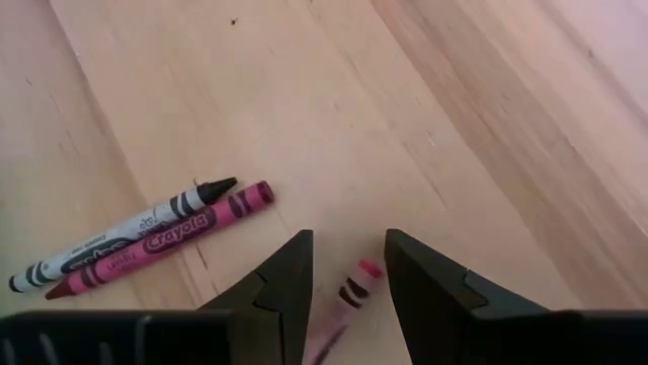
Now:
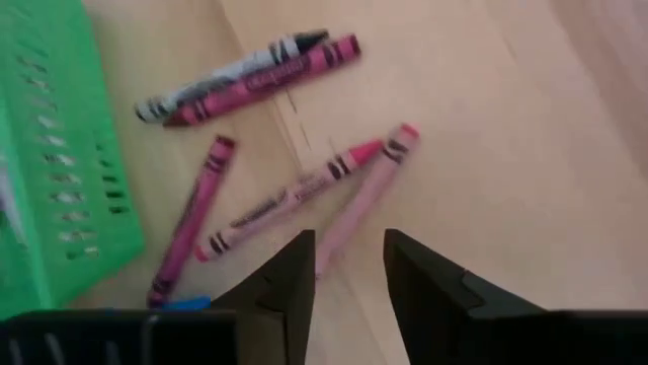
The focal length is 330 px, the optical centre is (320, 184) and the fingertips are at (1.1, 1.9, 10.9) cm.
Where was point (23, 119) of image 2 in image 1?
out of view
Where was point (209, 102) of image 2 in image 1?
[100, 267]
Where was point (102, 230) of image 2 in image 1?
out of view
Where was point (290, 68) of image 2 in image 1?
[193, 224]
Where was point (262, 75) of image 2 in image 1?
[163, 233]
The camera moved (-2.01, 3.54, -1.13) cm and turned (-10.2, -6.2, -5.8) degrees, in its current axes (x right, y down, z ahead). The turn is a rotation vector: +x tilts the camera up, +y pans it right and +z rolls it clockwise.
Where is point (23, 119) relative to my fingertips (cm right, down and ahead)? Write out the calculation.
Same point in image 1: out of view, so can't triangulate
Estimated depth ≈ 10.8 cm
Right of the camera ≈ -9.9 cm
Down from the camera ≈ -2.2 cm
Offset = (right, down, depth) - fingertips = (-9.9, -2.2, 10.8) - (1.1, 1.9, 10.9) = (-11.0, -4.1, -0.1) cm
Is that point where the fingertips would close? no
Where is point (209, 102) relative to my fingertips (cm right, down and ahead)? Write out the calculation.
Same point in image 1: (100, 267)
Lens distortion: small
Corrected for the turn = (100, 267) rotated by (10.2, 6.2, 5.8) degrees = (149, 185)
Disparity in y = 185 - 102 = 83 px
Pixels from centre = 185 - 184 = 1 px
Depth = (focal length * move down - pixels from centre * move ahead) / disparity = (330 * 3.54 - 1 * (-1.13)) / 83 = (1168.2 - (-1.13)) / 83 = 1169.33 / 83 = 14.1 cm
Right of the camera = (x - centre x) * depth / focal length = (209 - 320) * 14.1 / 330 = -4.7 cm
Down from the camera = (y - centre y) * depth / focal length = (102 - 184) * 14.1 / 330 = -3.5 cm
Offset = (right, down, depth) - fingertips = (-4.7, -3.5, 14.1) - (1.1, 1.9, 10.9) = (-5.8, -5.4, 3.2) cm
Is that point where the fingertips would close? no
